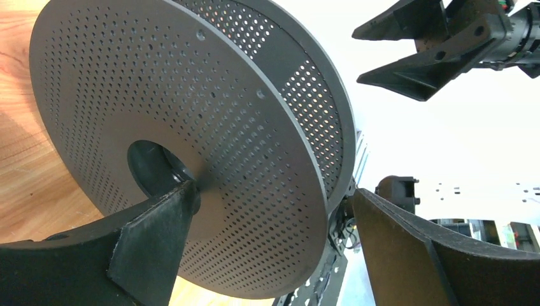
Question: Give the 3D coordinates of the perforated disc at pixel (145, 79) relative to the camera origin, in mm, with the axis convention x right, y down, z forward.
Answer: -57, -34, 120

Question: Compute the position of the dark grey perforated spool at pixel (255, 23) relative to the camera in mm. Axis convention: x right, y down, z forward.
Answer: -11, -73, 152

